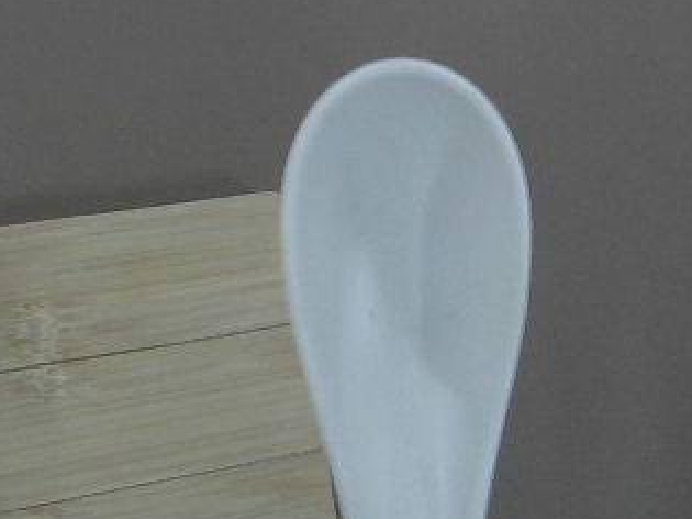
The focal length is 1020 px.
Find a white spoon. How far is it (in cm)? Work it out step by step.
Pixel: (403, 172)
Opposite edges: (302, 357), (515, 357)
Size in the image = 515 - 302 = 213 px
True size: about 3.4 cm
Depth = focal length * true size / size in the image = 1020 * 3.4 / 213 = 16.3 cm
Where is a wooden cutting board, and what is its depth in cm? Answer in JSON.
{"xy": [27, 440], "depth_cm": 23.2}
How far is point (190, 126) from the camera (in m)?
0.271
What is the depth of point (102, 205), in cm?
26.2
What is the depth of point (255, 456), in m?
0.243
